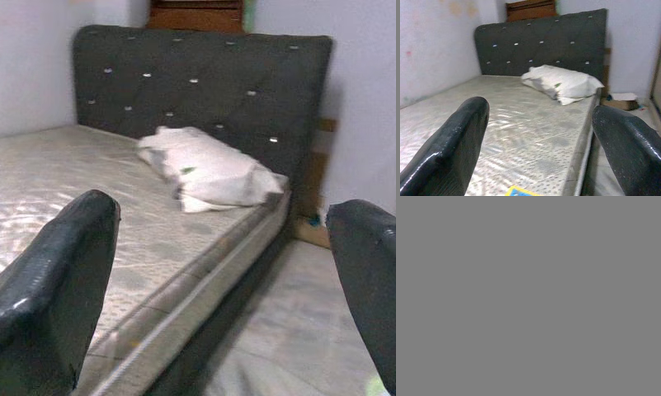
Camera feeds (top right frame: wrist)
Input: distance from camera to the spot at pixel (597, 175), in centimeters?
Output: 90.4 centimeters
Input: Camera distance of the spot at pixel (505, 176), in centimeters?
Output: 48.9 centimeters
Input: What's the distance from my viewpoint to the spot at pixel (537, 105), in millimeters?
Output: 943 millimeters
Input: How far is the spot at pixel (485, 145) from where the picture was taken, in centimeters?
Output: 63.5 centimeters
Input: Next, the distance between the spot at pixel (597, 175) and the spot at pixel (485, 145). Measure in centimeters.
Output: 64.9 centimeters
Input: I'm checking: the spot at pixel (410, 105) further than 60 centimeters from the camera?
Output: yes
